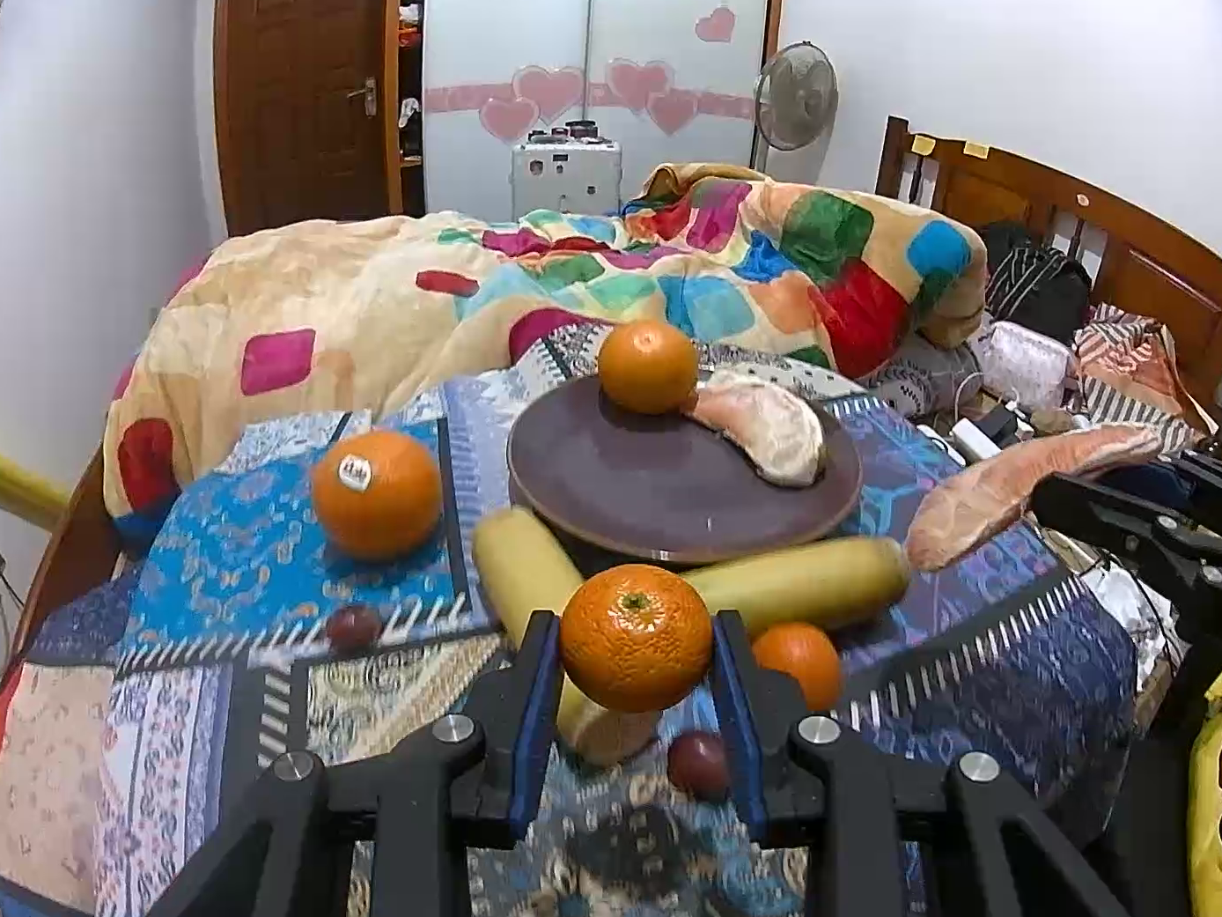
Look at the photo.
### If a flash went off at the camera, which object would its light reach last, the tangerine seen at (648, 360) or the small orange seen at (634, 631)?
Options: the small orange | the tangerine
the tangerine

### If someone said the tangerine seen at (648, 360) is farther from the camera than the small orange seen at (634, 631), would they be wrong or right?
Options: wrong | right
right

